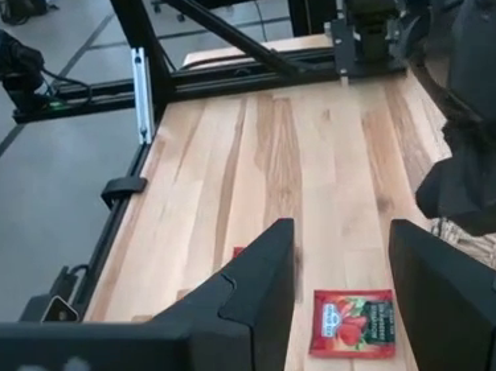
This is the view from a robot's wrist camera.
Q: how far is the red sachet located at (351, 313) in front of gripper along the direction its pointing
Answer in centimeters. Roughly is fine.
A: 23
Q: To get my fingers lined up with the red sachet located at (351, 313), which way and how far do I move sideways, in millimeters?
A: 35 right
